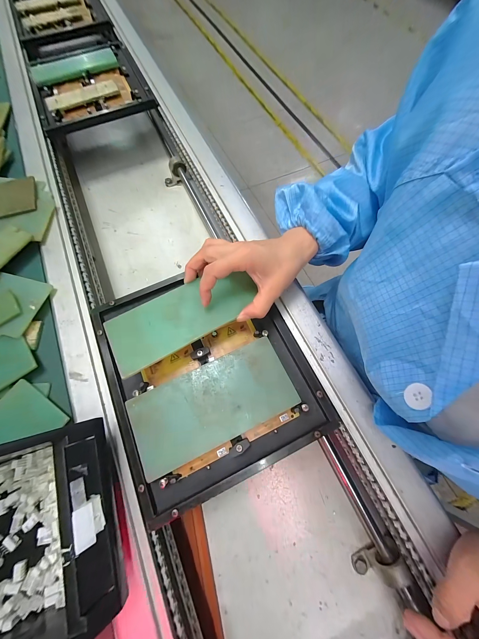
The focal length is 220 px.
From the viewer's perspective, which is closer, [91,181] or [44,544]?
[44,544]

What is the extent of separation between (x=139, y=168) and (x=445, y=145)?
0.618 metres

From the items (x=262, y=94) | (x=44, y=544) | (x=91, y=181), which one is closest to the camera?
(x=44, y=544)

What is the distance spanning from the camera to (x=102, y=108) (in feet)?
1.518

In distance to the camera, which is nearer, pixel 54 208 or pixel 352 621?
pixel 352 621

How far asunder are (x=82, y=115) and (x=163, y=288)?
0.441 metres

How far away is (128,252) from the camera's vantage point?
1.565 feet

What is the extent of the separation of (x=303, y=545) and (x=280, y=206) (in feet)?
1.544

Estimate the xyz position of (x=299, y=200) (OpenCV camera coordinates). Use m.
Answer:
(0.074, -0.146, 0.275)

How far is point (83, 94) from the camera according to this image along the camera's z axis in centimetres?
46.7

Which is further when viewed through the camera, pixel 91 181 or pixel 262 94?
pixel 262 94

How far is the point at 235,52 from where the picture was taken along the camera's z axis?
1.722 m

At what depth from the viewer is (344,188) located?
0.277 metres

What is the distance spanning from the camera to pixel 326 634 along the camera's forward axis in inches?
11.03

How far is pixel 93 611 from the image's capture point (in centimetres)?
17.1

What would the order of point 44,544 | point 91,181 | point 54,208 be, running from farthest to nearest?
point 91,181 → point 54,208 → point 44,544

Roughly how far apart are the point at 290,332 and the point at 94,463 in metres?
0.257

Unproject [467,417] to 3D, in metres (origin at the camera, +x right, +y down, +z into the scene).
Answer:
(0.175, 0.075, 0.171)

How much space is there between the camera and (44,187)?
1.245 feet

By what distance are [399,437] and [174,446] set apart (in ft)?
0.736

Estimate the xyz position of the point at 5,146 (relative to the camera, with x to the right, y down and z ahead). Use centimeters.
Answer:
(-42.5, -31.4, 40.6)

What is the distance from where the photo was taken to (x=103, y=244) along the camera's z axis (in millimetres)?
481

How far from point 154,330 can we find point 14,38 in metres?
0.867
